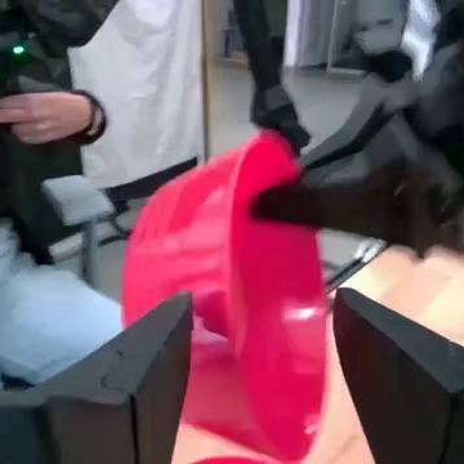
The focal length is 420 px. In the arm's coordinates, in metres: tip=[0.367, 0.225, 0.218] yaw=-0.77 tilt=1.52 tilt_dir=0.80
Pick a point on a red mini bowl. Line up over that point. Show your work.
Red mini bowl: pixel (223, 290)
Going straight down, the gripper lands at: (252, 411)
Offset right in the image ≈ -0.010 m
Offset up in the image ≈ 0.013 m
Image right, in the arm's axes = (cos(yaw), sin(yaw)) = (cos(-0.77), sin(-0.77)) = (0.718, -0.696)
Image up, in the arm's axes = (-sin(yaw), cos(yaw)) = (0.696, 0.718)
Move = offset right · image right + offset up · image up = -0.010 · (0.718, -0.696) + 0.013 · (0.696, 0.718) = (0.002, 0.016) m
Goal = tip + move = (0.367, 0.225) + (0.002, 0.016) = (0.369, 0.241) m
Distance to move = √(0.002² + 0.016²) = 0.016 m
Lined up before the move (within 0.02 m)? 0.016 < 0.02, so yes
